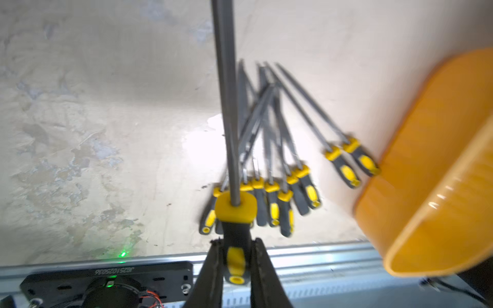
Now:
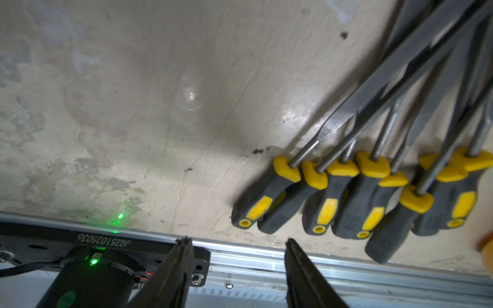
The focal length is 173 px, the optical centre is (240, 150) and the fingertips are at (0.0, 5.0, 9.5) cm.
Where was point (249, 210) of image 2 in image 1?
[206, 221]
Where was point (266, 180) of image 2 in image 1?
[212, 201]
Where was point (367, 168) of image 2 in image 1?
[254, 184]
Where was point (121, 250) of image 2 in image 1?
[128, 274]
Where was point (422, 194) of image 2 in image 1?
[286, 191]
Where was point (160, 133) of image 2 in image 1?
[151, 187]
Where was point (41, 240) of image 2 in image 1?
[68, 279]
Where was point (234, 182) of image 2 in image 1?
[196, 207]
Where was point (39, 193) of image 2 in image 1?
[73, 241]
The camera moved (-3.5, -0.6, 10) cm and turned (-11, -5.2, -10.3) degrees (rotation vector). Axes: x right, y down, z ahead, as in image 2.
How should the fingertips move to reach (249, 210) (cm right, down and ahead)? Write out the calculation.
Same point in image 1: (206, 221)
Lens distortion: small
With the camera's turn undone = (206, 221) rotated by (11, 5.2, 10.3) degrees = (215, 179)
Shift in x = 215 - 249 = -34 px
Pixels from centre = 215 - 240 = -25 px
Depth = (focal length × move right - pixels from centre × move ahead) / shift = (173 × (-3.5) - (-25) × 10) / (-34) = (-605.5 - (-250)) / (-34) = -355.5 / (-34) = 10.5 cm
Right of the camera ≈ 0.6 cm
Down from the camera ≈ 3.5 cm
From the fingertips = (right, down, depth) - fingertips = (0.6, 3.5, 10.5) - (0.0, 5.0, 9.5) = (0.6, -1.5, 1.0) cm
Is that point where the fingertips would close? no
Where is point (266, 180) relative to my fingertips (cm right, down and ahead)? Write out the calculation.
Same point in image 1: (212, 201)
Lens distortion: small
With the camera's turn undone = (212, 201) rotated by (11, 5.2, 10.3) degrees = (223, 162)
Shift in x = 223 - 266 = -43 px
Pixels from centre = 223 - 240 = -17 px
Depth = (focal length × move right - pixels from centre × move ahead) / shift = (173 × (-3.5) - (-17) × 10) / (-43) = (-605.5 - (-170)) / (-43) = -435.5 / (-43) = 10.1 cm
Right of the camera ≈ 1.5 cm
Down from the camera ≈ 1.6 cm
From the fingertips = (right, down, depth) - fingertips = (1.5, 1.6, 10.1) - (0.0, 5.0, 9.5) = (1.5, -3.4, 0.6) cm
Is that point where the fingertips would close? no
